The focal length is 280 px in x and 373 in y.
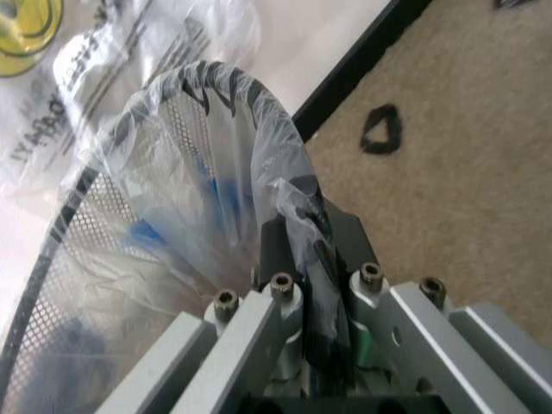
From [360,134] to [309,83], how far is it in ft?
0.326

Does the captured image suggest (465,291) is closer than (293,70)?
Yes

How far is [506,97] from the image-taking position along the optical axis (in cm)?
31.6

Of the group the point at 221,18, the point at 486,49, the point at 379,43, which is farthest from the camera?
the point at 379,43

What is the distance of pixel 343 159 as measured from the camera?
0.440 m

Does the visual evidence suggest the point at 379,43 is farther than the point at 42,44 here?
Yes

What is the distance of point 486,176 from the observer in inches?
12.24

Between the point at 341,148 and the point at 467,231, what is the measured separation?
7.83 inches

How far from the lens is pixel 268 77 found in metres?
0.413

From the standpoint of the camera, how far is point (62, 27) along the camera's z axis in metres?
0.268

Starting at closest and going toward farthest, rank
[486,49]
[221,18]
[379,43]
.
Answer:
[221,18] < [486,49] < [379,43]

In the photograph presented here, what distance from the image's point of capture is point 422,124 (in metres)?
0.374

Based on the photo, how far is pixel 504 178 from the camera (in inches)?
11.79

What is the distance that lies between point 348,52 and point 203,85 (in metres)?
0.346

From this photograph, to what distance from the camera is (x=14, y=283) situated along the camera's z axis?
1.585 ft

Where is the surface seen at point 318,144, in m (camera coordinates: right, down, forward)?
(0.078, -0.085, 0.479)

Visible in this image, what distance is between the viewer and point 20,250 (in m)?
0.451

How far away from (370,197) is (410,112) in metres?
0.105

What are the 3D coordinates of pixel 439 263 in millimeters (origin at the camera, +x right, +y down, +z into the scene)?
(190, 45, 316)

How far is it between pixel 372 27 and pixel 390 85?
0.070m

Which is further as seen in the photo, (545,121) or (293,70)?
(293,70)

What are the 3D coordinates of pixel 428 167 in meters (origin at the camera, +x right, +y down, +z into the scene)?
(0.199, -0.041, 0.355)

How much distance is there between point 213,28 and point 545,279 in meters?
0.360
